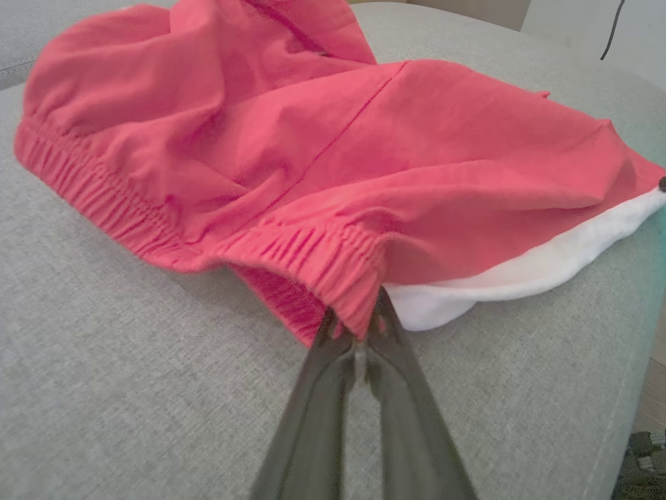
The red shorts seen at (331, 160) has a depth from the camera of 15 centimeters.
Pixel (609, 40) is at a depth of 74 centimeters.
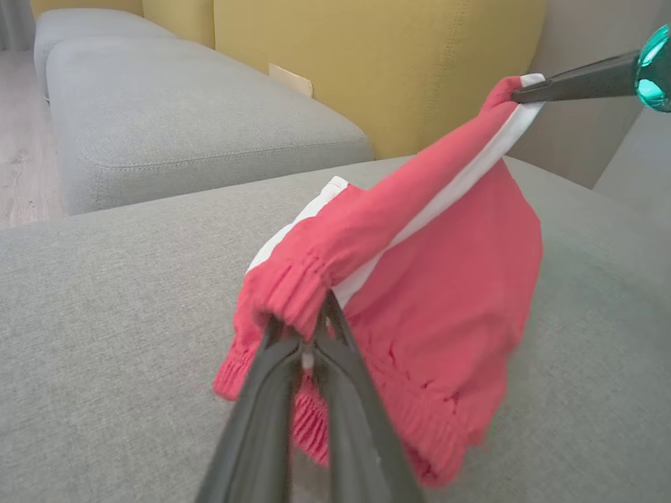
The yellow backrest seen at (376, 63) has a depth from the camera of 74 centimeters.
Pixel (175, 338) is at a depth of 19 centimeters.
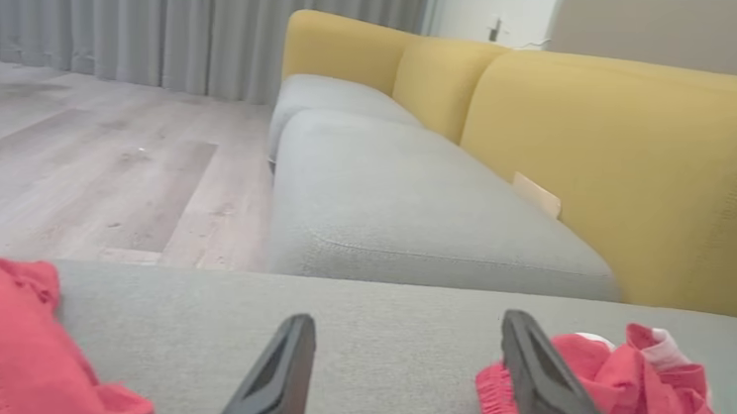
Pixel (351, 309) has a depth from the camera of 42 centimeters.
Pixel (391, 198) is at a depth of 81 centimeters.
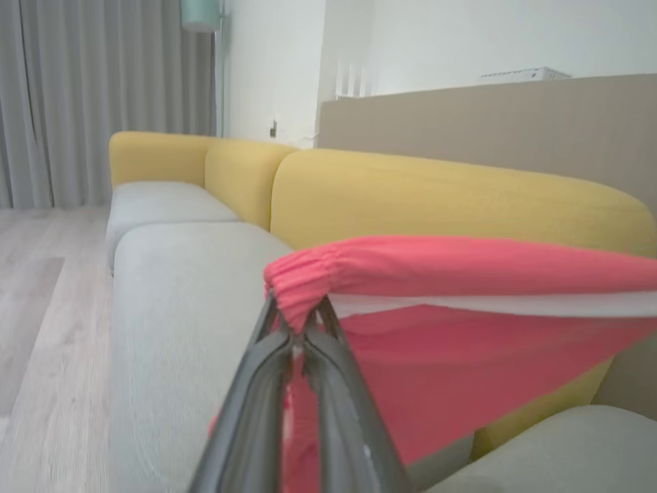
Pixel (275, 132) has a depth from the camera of 206 centimeters.
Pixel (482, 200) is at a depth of 66 centimeters.
